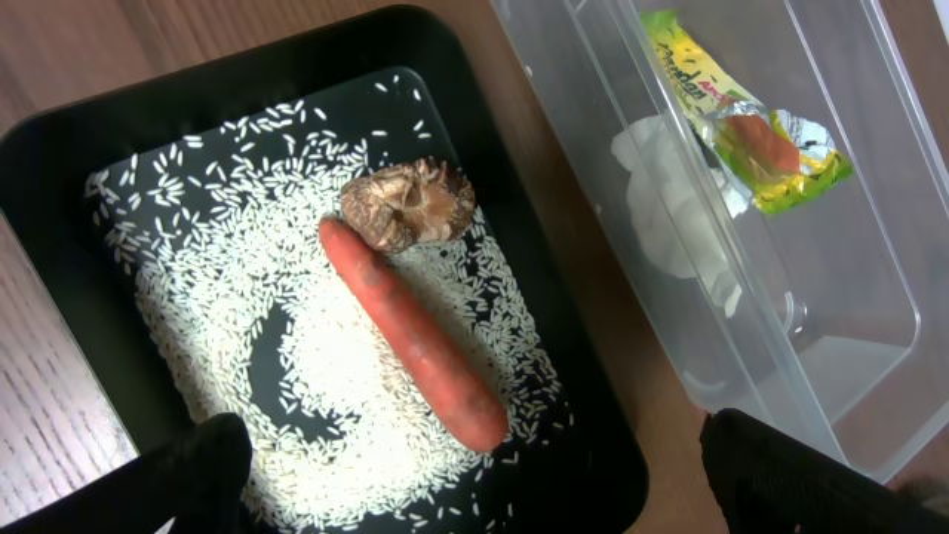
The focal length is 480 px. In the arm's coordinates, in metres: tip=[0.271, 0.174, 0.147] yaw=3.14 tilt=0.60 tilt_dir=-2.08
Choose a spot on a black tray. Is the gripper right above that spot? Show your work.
Black tray: at (89, 134)
Where the gripper would land: (378, 351)
Gap right in the image ~ -0.118 m
Gap up in the image ~ 0.092 m
Image right, in the arm's axes = (cos(yaw), sin(yaw)) = (cos(3.14), sin(3.14)) = (-1.000, 0.002)
Image up, in the arm's axes = (-sin(yaw), cos(yaw)) = (-0.002, -1.000)
Move = gap right * image right + gap up * image up = -0.118 * (-1.000, 0.002) + 0.092 * (-0.002, -1.000) = (0.118, -0.092) m
New position = tip + move = (0.271, 0.174) + (0.118, -0.092) = (0.389, 0.082) m
Length of the move = sqrt(0.118**2 + (-0.092)**2) = 0.150 m
Lined up (within 0.02 m)? 0.150 >= 0.02, so no
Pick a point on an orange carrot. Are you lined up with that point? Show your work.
Orange carrot: at (412, 334)
Where the gripper would land: (378, 351)
Gap right in the image ~ 0.013 m
Gap up in the image ~ 0.011 m
Image right, in the arm's axes = (cos(yaw), sin(yaw)) = (cos(3.14), sin(3.14)) = (-1.000, 0.002)
Image up, in the arm's axes = (-sin(yaw), cos(yaw)) = (-0.002, -1.000)
Move = gap right * image right + gap up * image up = 0.013 * (-1.000, 0.002) + 0.011 * (-0.002, -1.000) = (-0.013, -0.011) m
New position = tip + move = (0.271, 0.174) + (-0.013, -0.011) = (0.258, 0.163) m
Length of the move = sqrt((-0.013)**2 + (-0.011)**2) = 0.017 m
Lined up (within 0.02 m)? 0.017 < 0.02, so yes
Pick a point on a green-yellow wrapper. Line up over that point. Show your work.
Green-yellow wrapper: at (749, 126)
Where the gripper would land: (378, 351)
Gap right in the image ~ 0.171 m
Gap up in the image ~ 0.113 m
Image right, in the arm's axes = (cos(yaw), sin(yaw)) = (cos(3.14), sin(3.14)) = (-1.000, 0.002)
Image up, in the arm's axes = (-sin(yaw), cos(yaw)) = (-0.002, -1.000)
Move = gap right * image right + gap up * image up = 0.171 * (-1.000, 0.002) + 0.113 * (-0.002, -1.000) = (-0.171, -0.113) m
New position = tip + move = (0.271, 0.174) + (-0.171, -0.113) = (0.100, 0.061) m
Length of the move = sqrt((-0.171)**2 + (-0.113)**2) = 0.205 m
Lined up before the move (within 0.02 m)? 0.205 >= 0.02, so no
